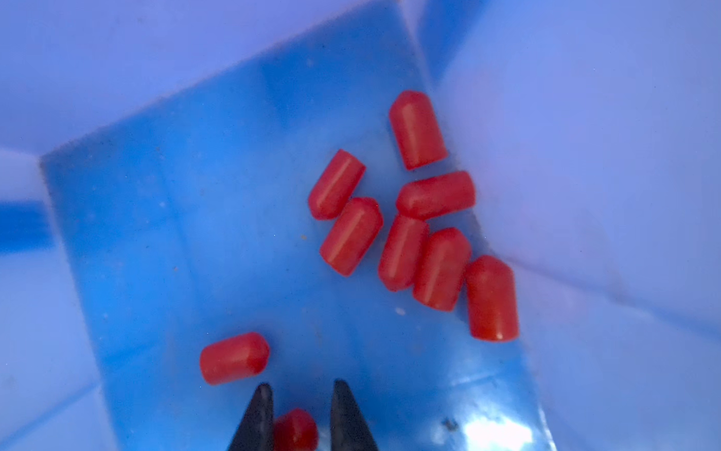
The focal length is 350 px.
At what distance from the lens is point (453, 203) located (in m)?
0.096

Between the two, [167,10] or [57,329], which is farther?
[57,329]

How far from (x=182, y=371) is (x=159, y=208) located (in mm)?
49

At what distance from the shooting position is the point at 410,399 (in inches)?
4.11

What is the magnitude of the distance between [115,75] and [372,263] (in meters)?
0.086

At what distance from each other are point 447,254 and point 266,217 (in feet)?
0.172

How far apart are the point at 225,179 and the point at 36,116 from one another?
5.3cm

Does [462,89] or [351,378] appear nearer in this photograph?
[462,89]

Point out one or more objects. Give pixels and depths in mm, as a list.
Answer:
- rounded red screw protection sleeves [404, 252]: 96 mm

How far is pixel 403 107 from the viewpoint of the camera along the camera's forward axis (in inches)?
3.71

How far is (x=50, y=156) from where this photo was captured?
0.102 m

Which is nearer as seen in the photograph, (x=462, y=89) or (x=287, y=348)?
(x=462, y=89)

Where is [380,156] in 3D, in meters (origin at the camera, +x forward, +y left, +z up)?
(0.102, -0.005, 0.019)

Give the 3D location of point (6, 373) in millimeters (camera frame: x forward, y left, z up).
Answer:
(78, 91, -36)

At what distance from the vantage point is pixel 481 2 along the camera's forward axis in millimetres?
64

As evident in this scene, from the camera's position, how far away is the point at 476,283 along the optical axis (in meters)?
0.094

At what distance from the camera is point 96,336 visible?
10.5 centimetres

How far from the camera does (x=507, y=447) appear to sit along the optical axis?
104 millimetres
